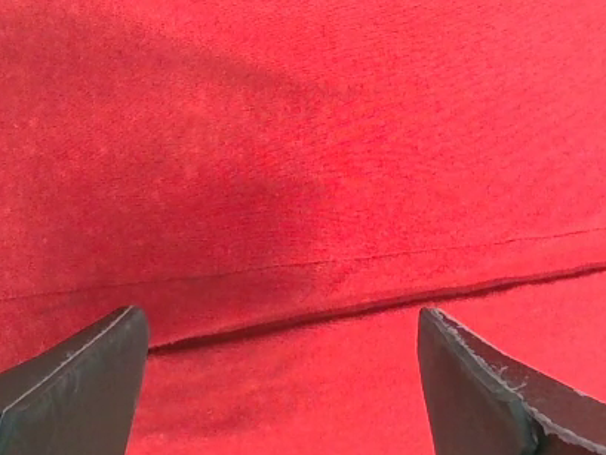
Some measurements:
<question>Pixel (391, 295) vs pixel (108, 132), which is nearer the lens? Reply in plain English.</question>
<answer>Comparing pixel (391, 295) and pixel (108, 132), the smaller distance from the camera belongs to pixel (108, 132).</answer>
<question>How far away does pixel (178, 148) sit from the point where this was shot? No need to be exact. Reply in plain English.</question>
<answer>By my estimate, pixel (178, 148) is 161 mm from the camera.</answer>
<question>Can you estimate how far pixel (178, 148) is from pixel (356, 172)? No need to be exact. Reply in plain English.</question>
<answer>Pixel (356, 172) and pixel (178, 148) are 56 mm apart.</answer>
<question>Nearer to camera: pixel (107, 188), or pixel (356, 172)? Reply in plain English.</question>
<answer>Looking at pixel (107, 188) and pixel (356, 172), what sits nearer the lens is pixel (107, 188).</answer>
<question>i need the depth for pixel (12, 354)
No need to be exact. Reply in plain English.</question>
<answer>The photo places pixel (12, 354) at a depth of 165 mm.</answer>
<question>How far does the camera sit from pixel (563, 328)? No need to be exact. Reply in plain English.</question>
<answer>Pixel (563, 328) sits 245 mm from the camera.</answer>
